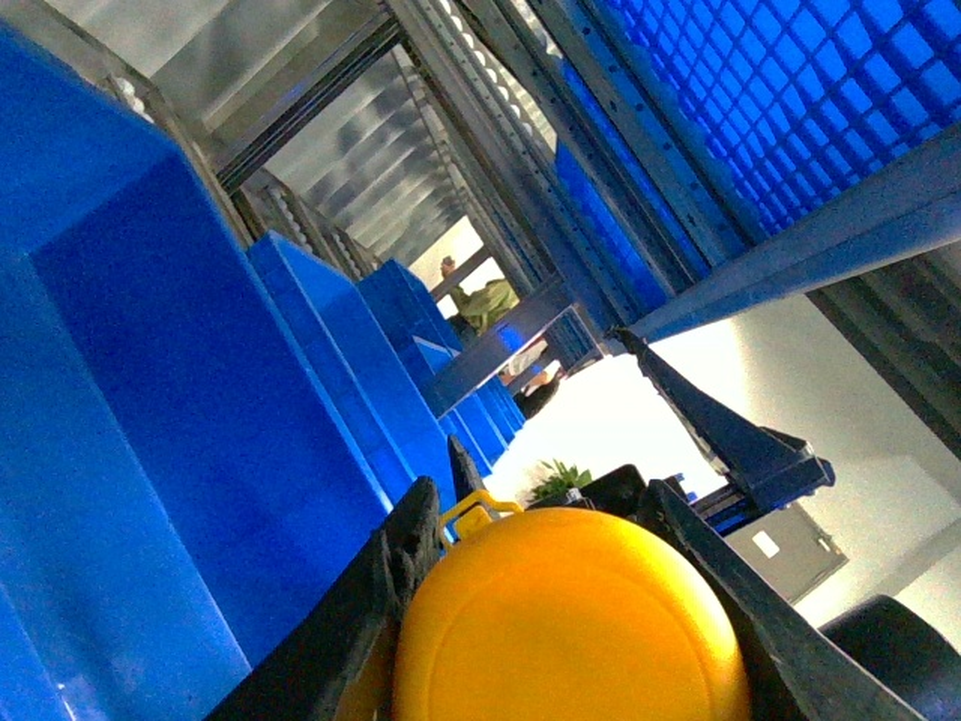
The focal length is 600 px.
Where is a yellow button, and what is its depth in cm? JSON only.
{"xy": [571, 622], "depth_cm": 6.3}
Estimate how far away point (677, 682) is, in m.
0.061
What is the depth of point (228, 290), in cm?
43.6
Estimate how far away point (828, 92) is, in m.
0.250
